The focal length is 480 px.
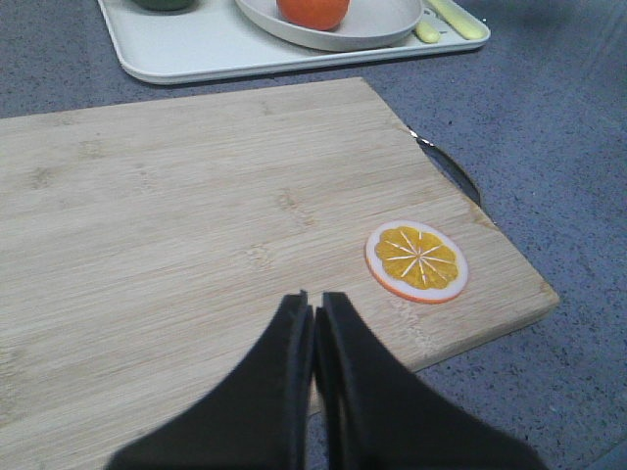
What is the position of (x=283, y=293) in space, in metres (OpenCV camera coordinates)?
(-0.016, 0.042, 0.249)

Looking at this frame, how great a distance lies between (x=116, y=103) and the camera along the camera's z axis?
0.364 m

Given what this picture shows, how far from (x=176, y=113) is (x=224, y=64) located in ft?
0.327

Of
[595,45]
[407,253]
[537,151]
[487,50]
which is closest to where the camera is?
[407,253]

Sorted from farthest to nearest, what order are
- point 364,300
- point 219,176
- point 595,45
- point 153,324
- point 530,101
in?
1. point 595,45
2. point 530,101
3. point 219,176
4. point 364,300
5. point 153,324

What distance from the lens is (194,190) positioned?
291 millimetres

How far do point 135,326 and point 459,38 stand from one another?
45.0 cm

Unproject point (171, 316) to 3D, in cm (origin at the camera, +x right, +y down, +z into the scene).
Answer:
(-6.8, 5.0, 23.1)

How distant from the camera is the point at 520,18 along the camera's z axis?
0.594m

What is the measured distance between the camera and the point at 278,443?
0.061m

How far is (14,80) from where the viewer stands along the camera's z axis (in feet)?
1.202

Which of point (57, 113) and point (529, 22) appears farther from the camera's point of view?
point (529, 22)

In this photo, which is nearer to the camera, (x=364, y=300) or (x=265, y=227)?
(x=364, y=300)

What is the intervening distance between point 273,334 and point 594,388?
0.229 m

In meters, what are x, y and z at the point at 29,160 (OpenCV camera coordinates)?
(-0.169, -0.032, 0.288)

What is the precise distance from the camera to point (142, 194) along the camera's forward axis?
0.282m

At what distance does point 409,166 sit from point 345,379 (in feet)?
0.884

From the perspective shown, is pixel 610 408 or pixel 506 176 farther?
pixel 506 176

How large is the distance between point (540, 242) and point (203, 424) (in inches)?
12.10

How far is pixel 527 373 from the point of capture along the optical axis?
254 millimetres

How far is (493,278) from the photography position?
27.5 centimetres

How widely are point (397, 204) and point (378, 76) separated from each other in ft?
0.610

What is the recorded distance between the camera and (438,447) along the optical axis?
0.060 metres
